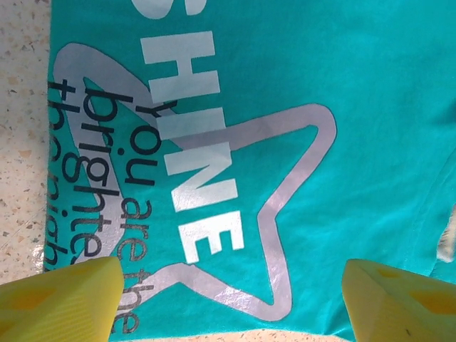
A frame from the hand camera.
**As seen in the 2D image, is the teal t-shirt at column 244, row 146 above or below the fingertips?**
Above.

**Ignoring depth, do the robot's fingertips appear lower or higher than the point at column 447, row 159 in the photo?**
Lower.

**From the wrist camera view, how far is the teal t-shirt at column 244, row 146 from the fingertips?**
Approximately 7.1 cm.

